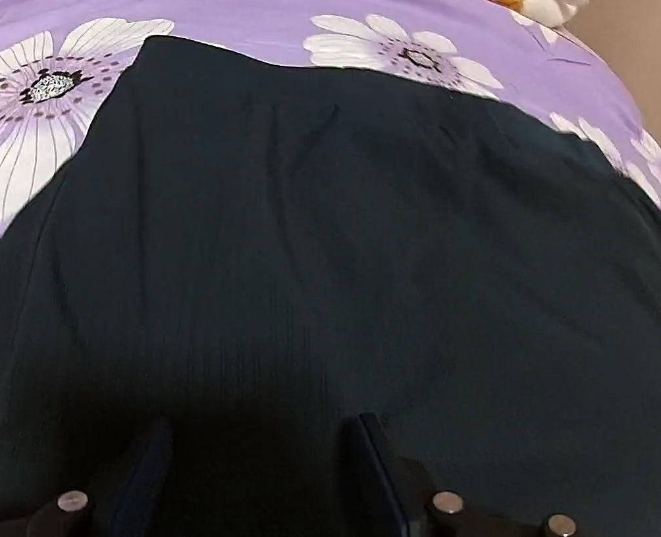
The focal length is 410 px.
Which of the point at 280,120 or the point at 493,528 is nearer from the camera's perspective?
the point at 493,528

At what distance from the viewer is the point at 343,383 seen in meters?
0.12

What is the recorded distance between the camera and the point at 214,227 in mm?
139

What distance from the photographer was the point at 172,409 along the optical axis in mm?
103

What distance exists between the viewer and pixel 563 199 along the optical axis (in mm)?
236

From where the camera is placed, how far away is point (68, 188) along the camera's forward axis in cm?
13.2

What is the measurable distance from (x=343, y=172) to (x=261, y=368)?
100 mm

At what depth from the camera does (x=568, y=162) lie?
0.28 m

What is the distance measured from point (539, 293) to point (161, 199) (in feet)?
0.56

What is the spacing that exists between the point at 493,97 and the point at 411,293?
1.093 feet

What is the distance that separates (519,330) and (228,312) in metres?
0.12

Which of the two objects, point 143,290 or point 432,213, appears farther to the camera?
point 432,213

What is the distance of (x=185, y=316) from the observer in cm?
11.9

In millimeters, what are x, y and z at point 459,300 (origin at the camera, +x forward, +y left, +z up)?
(157, -52, -12)

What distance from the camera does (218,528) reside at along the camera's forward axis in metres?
0.09

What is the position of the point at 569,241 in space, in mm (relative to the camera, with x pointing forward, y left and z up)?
(208, -140, 20)

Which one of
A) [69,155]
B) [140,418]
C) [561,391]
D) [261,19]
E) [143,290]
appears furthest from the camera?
[261,19]
